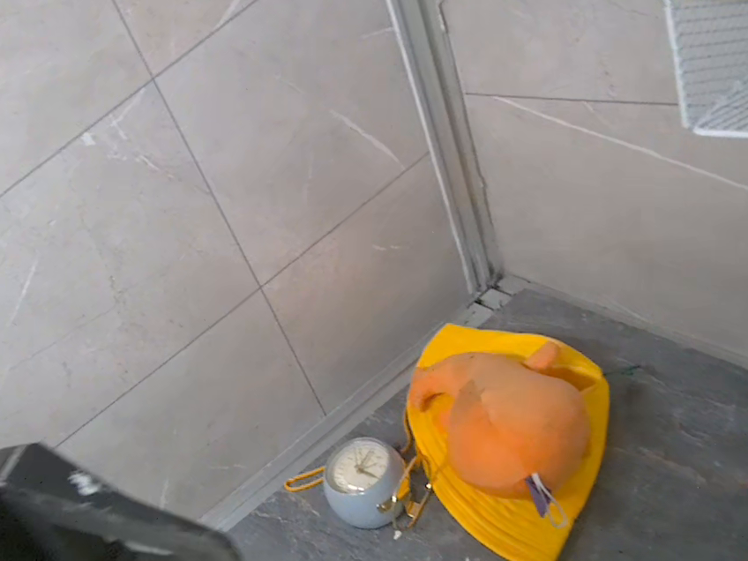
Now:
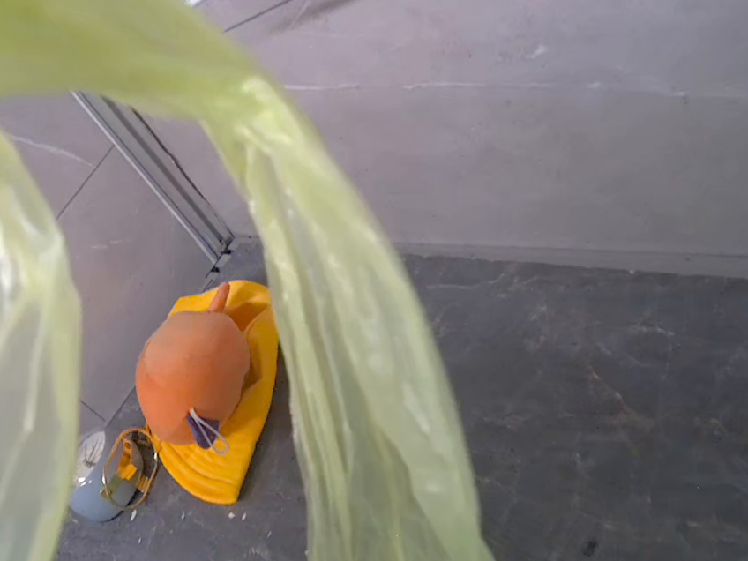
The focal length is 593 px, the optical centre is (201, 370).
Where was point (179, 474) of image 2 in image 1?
[463, 515]
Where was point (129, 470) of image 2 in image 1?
[402, 490]
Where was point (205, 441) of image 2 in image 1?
[542, 507]
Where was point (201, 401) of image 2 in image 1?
[547, 469]
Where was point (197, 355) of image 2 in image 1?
[556, 423]
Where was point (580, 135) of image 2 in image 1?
out of view
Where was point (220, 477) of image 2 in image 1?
[526, 540]
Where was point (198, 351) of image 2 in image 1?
[558, 420]
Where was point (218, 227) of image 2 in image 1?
[493, 259]
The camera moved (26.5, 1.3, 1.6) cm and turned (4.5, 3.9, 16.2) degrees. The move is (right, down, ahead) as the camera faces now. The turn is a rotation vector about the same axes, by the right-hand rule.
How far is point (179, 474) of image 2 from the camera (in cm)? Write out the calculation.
In image 1: (463, 515)
Lens distortion: small, but non-square pixels can throw off triangulation
Depth by eye ≈ 56.0 cm
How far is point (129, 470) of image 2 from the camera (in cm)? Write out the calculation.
In image 1: (402, 490)
Lens distortion: small, but non-square pixels can throw off triangulation
Depth by eye ≈ 59.0 cm
